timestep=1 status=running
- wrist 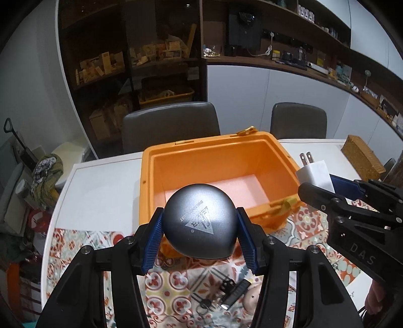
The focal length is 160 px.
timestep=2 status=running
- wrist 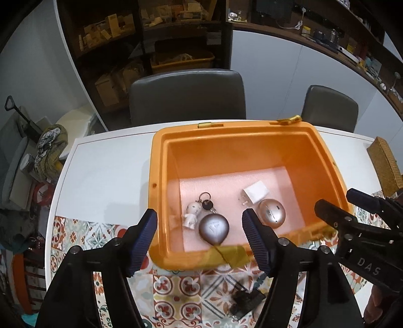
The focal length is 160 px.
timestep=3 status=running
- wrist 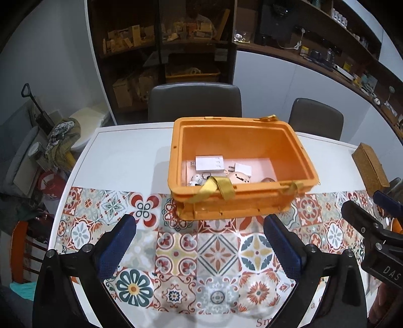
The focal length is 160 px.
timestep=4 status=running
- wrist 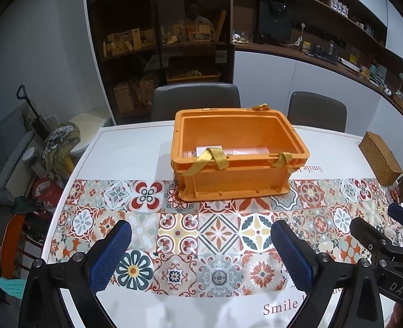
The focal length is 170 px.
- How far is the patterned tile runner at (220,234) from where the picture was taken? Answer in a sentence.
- The patterned tile runner at (220,234) sits 13.9 inches from the camera.
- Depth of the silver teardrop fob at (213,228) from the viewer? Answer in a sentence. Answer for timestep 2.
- By my estimate, the silver teardrop fob at (213,228) is 10.1 inches from the camera.
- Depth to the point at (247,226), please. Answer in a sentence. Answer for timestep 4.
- From the lens, the point at (247,226) is about 14.3 inches away.
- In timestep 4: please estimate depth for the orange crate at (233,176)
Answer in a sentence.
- The orange crate at (233,176) has a depth from the camera of 14.1 inches.
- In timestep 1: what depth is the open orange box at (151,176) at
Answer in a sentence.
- The open orange box at (151,176) sits 10.7 inches from the camera.
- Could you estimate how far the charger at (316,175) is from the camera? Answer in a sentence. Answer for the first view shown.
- From the lens, the charger at (316,175) is about 4.7 inches away.
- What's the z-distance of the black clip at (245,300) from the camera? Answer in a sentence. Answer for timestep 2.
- Looking through the camera, the black clip at (245,300) is about 7.6 inches away.
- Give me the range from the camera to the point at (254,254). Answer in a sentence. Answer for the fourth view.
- The range from the camera to the point at (254,254) is 12.4 inches.
